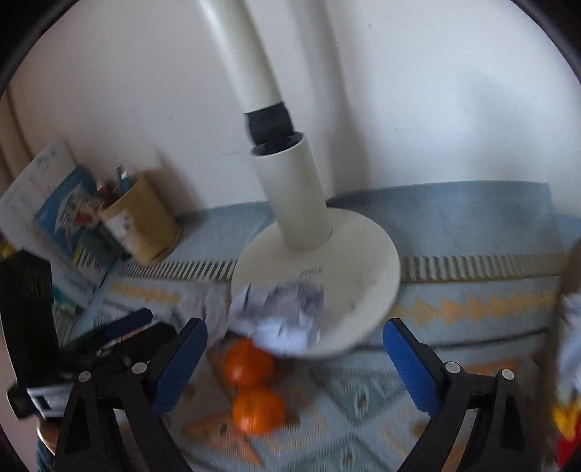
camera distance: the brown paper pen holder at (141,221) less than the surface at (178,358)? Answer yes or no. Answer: No.
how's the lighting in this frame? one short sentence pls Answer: Bright patches of light and striped shadows fall unevenly across the scene.
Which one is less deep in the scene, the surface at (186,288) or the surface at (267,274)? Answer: The surface at (267,274).
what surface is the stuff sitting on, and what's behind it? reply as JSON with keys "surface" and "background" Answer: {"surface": "grey-blue tabletop", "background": "plain white wall"}
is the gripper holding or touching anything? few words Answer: Nothing clearly held
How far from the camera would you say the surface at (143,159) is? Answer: 27.1cm.
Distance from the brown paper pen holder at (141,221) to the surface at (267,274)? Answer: 20.6cm.
